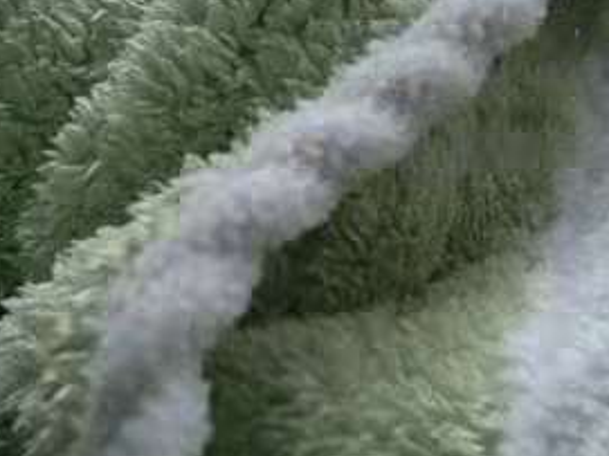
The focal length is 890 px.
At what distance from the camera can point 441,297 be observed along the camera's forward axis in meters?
0.072

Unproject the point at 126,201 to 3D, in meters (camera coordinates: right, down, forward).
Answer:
(-0.015, -0.002, 0.075)

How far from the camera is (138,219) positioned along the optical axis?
6.4cm

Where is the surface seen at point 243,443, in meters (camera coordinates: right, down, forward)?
(-0.005, 0.016, 0.066)

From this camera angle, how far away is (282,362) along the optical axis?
6.8 cm

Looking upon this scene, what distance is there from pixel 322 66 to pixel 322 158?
15 millimetres

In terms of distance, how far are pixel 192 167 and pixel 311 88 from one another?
0.013m

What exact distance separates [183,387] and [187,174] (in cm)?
1.6

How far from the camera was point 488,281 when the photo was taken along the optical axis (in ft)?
0.239

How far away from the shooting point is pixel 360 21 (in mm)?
75

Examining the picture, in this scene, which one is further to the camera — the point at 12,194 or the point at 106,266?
the point at 12,194

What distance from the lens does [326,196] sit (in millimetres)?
63

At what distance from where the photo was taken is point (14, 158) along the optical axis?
82 mm

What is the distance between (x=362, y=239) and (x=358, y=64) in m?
0.014

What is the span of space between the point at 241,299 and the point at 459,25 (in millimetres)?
25

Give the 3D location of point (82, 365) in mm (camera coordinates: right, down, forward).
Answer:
(-15, 9, 59)

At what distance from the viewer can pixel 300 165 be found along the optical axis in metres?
0.062

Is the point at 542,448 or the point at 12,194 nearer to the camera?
the point at 542,448

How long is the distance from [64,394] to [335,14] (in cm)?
3.8

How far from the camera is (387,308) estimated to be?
0.072 metres
